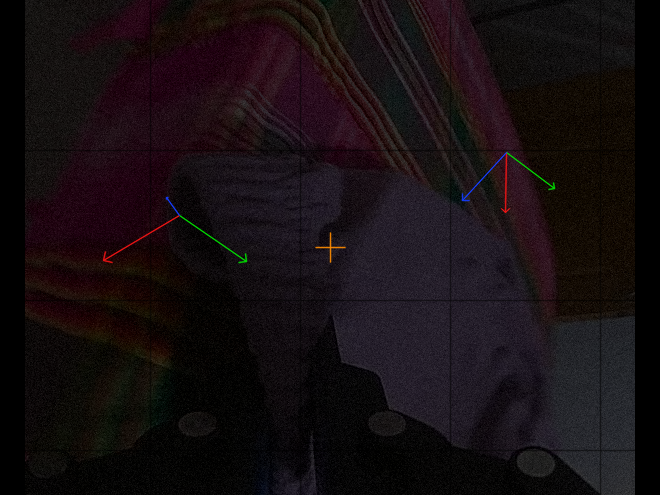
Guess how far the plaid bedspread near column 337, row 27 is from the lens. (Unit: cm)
20.9 cm
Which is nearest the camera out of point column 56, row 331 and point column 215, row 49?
point column 56, row 331
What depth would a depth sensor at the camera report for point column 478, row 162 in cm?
40.9 cm
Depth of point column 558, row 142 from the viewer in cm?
161.6 cm
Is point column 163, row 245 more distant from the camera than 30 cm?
no
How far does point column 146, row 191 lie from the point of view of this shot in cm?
14.0 cm
